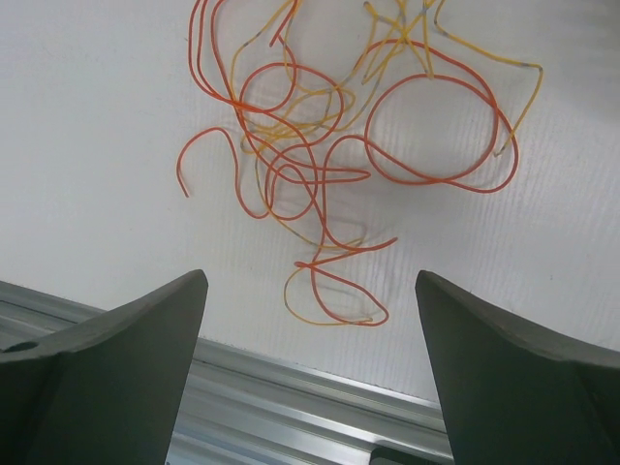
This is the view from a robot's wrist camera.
| measured depth of the surface at (493, 98) (m) | 0.221 |
| measured depth of the surface at (560, 345) (m) | 0.076 |
| measured depth of the surface at (104, 199) (m) | 0.313 |
| measured depth of the surface at (37, 57) (m) | 0.298 |
